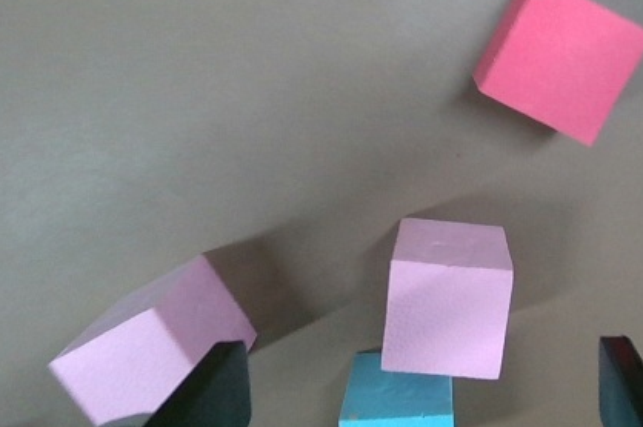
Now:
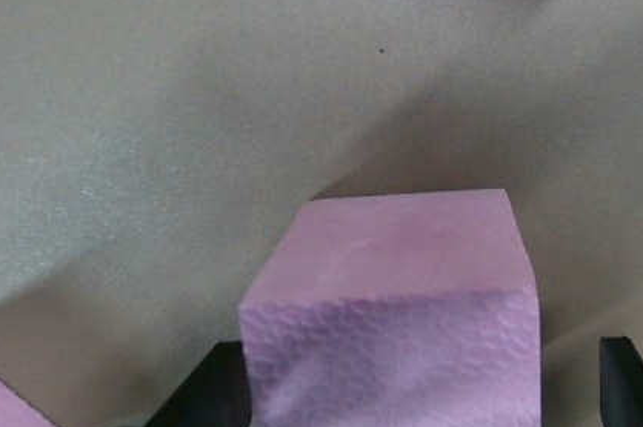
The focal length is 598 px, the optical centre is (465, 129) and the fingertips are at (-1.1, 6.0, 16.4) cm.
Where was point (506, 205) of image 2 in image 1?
[503, 235]
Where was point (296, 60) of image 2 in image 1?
[411, 147]
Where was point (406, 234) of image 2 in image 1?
[457, 242]
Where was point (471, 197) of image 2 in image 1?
[486, 229]
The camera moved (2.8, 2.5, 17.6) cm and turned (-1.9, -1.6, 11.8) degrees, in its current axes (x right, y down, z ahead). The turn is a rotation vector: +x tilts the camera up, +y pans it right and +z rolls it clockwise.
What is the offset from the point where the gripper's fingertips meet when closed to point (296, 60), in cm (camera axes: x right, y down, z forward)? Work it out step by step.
Same point in image 1: (411, 147)
Lens distortion: small
With the camera's turn undone = (411, 147) rotated by (1.9, 1.6, -11.8) degrees = (430, 136)
Shift in x = 430 - 296 = 134 px
Pixels from centre = 430 - 465 = -35 px
Depth = (focal length · move right - pixels from centre · move ahead) / shift = (598 · 2.8 - (-35) · 17.6) / 134 = (1674.4 - (-616)) / 134 = 2290.4 / 134 = 17.1 cm
Right of the camera = (x - centre x) · depth / focal length = (296 - 465) · 17.1 / 598 = -4.8 cm
Down from the camera = (y - centre y) · depth / focal length = (60 - 129) · 17.1 / 598 = -2.0 cm
Offset = (right, down, depth) - fingertips = (-4.8, -2.0, 17.1) - (-1.1, 6.0, 16.4) = (-3.7, -8.0, 0.7) cm
Between the fingers? no
